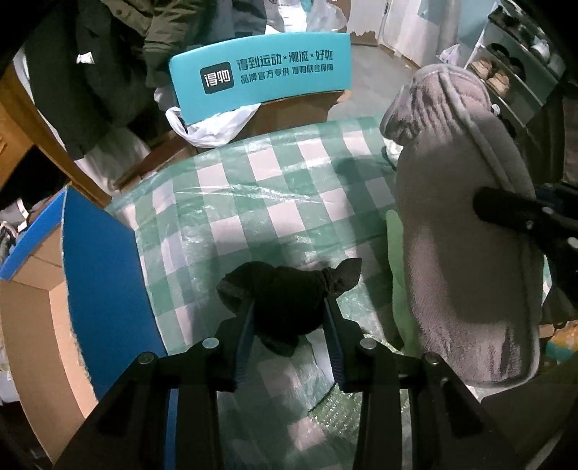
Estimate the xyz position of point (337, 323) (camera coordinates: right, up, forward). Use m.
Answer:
(0.022, -0.035, 0.092)

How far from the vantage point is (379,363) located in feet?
0.209

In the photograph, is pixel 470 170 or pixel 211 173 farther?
pixel 211 173

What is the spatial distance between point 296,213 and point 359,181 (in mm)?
87

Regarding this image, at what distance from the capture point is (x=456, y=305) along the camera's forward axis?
9.8cm

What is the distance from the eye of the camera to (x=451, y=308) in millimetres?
100

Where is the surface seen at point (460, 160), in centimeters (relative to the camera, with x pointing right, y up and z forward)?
(9.7, 4.7, 9.0)

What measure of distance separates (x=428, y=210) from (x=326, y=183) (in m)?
0.139

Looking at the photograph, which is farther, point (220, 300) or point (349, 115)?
point (349, 115)

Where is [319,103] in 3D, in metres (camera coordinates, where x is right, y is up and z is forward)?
(0.069, 0.308, 0.414)

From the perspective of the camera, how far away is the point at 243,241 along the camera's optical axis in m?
0.206

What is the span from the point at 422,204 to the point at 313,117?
438mm

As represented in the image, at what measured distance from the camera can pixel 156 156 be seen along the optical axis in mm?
544

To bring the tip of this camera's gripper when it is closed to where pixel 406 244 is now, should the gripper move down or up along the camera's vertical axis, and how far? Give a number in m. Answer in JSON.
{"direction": "up", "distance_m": 0.034}

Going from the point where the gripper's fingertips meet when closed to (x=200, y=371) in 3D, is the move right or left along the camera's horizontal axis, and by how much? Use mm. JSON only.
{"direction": "left", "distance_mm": 28}

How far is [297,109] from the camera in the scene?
1.322 feet

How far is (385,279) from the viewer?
0.691 feet

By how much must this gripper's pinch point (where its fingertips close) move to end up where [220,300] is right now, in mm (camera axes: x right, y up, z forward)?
(-59, -15, 53)

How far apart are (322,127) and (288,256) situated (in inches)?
6.41

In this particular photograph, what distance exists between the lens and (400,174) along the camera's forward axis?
12.4 cm

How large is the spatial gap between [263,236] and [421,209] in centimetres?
14.2

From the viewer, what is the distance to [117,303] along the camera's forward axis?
5.25 inches

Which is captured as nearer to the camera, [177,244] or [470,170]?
[470,170]

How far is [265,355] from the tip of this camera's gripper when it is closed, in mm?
77

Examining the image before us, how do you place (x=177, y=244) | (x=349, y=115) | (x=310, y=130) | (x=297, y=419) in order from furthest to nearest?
1. (x=349, y=115)
2. (x=310, y=130)
3. (x=177, y=244)
4. (x=297, y=419)

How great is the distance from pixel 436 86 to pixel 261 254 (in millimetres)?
197

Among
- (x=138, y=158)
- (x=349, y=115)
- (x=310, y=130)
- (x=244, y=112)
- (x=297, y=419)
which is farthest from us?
(x=349, y=115)
